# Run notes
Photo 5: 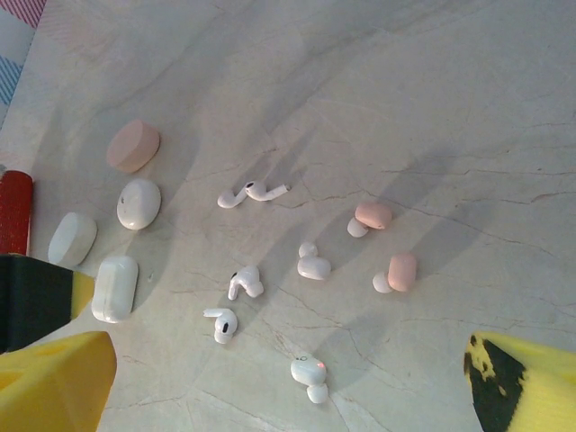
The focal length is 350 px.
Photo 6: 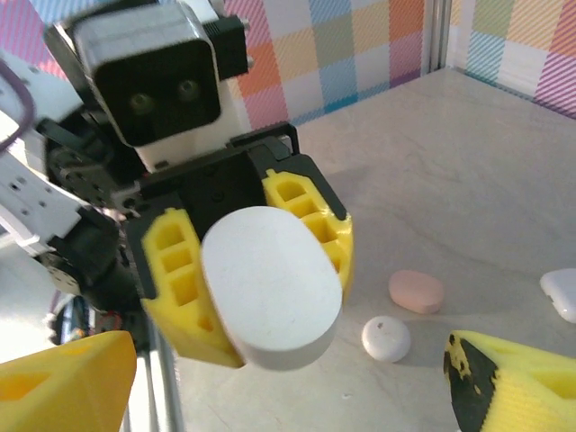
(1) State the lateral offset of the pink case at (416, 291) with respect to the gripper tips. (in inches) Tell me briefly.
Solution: Looks like 6 in right.
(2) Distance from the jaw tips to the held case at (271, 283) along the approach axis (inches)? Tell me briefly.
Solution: 1 in forward.
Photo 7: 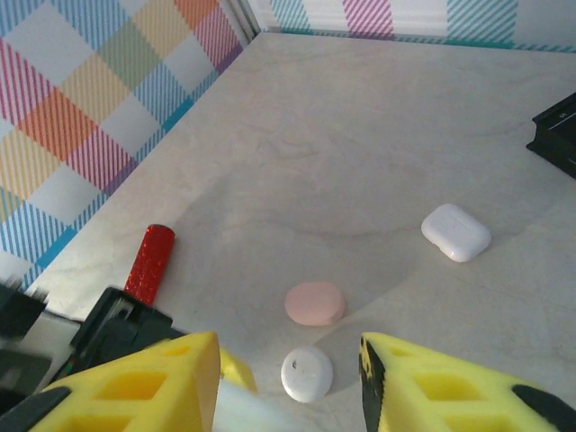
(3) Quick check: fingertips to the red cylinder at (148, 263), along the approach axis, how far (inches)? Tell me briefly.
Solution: 13 in.
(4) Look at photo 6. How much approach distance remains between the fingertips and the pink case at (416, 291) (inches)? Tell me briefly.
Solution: 10 in more.
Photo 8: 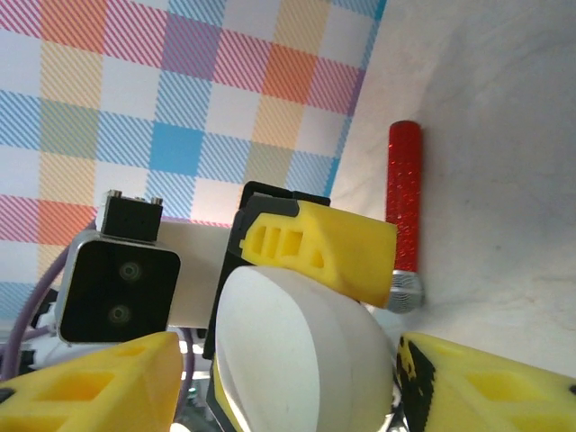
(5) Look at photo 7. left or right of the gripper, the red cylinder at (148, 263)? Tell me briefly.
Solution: My answer: left.
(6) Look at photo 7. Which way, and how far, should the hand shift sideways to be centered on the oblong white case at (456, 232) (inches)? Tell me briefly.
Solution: Just about 6 in right.
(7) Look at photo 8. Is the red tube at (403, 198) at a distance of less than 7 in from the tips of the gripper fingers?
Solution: No
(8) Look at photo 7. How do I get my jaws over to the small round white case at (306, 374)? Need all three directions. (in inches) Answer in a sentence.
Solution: Move 1 in right, 8 in down and 6 in forward.
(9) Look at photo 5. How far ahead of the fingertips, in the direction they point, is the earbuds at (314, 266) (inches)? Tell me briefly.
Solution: Approx. 5 in.
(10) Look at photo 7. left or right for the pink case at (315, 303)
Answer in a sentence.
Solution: Pretty sure it's right.
